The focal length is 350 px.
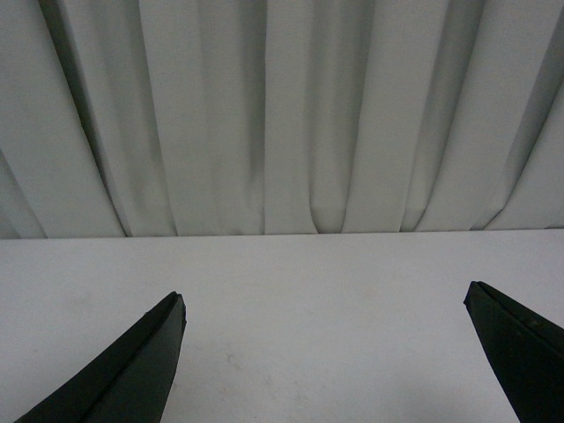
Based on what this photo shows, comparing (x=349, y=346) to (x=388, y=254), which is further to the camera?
(x=388, y=254)

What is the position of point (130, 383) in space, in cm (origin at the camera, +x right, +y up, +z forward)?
(-3.1, -3.4, 7.1)

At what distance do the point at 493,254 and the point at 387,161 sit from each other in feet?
0.766

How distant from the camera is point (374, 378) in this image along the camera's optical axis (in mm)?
366

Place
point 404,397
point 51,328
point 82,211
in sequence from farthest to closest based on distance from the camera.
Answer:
1. point 82,211
2. point 51,328
3. point 404,397

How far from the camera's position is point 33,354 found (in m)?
0.396

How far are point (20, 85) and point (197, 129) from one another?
0.218 m

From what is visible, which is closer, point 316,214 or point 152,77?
point 152,77

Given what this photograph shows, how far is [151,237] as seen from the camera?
0.591 meters

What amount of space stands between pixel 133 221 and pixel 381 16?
455mm

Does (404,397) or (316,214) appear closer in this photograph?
(404,397)

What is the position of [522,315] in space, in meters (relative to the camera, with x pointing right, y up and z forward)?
(0.055, -0.023, 0.080)

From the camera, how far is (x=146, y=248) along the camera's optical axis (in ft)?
1.862

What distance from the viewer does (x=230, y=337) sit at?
413 millimetres

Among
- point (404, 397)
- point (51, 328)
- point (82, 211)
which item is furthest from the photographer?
point (82, 211)

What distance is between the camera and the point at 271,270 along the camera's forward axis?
51.9 centimetres

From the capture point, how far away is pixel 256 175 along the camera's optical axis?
0.518 meters

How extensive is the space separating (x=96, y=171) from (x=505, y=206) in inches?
25.43

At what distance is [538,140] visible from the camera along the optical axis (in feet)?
1.636

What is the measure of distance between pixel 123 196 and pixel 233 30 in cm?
29.2

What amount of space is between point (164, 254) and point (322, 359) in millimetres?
301

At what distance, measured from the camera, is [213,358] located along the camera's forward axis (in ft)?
1.277

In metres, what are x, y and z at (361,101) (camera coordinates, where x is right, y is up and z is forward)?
(0.103, 0.148, 0.454)
